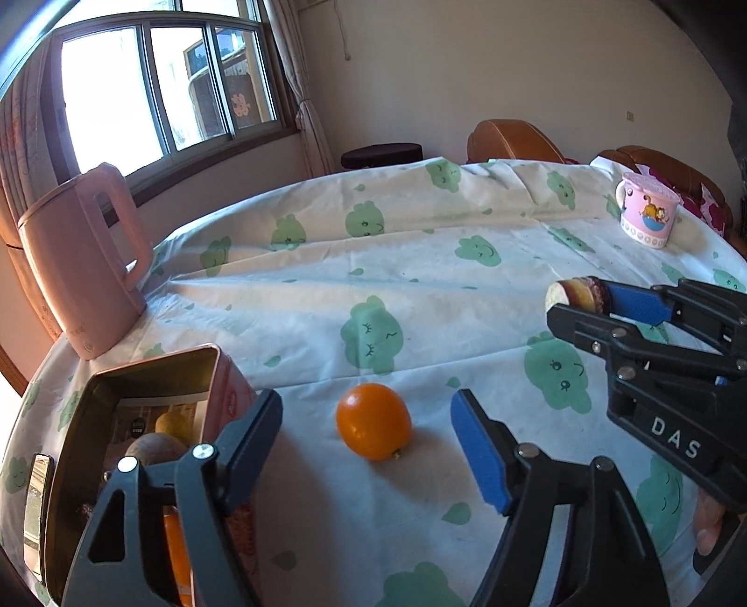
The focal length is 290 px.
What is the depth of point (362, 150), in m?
1.866
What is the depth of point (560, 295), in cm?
12.3
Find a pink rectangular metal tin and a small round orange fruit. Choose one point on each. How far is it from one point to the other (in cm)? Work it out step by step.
Pink rectangular metal tin: at (140, 406), depth ≈ 17.1 cm
Small round orange fruit: at (373, 420), depth ≈ 12.3 cm
Offset across the image ≈ 18.8 cm
Depth offset = 17.1 − 12.3 = 4.8 cm
Straight-line distance = √(offset across the image² + depth offset²) = √(18.8² + 4.8²) = 19.4 cm
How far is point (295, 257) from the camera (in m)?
0.294
